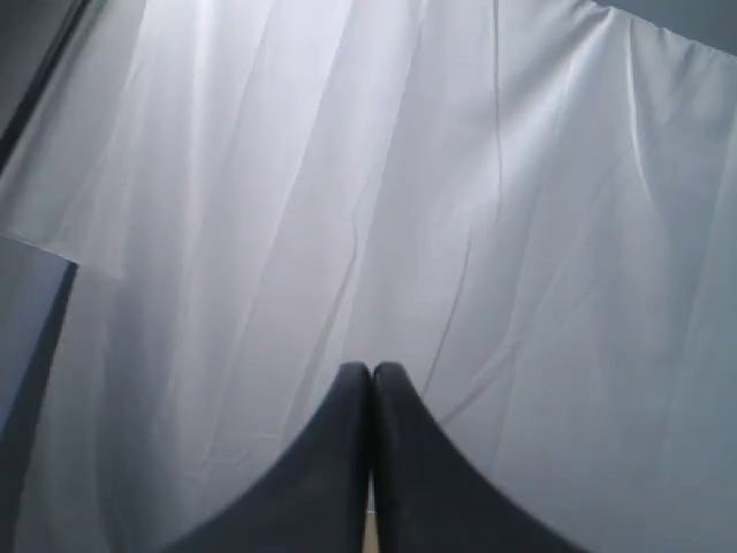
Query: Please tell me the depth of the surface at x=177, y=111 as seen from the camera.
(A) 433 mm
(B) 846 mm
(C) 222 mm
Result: B
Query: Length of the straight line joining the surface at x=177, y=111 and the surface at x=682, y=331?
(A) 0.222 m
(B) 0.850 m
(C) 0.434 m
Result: B
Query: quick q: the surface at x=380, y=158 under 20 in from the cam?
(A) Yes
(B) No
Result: B
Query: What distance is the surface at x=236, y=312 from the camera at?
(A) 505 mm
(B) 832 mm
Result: B
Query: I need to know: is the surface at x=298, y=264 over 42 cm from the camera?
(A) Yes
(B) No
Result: A
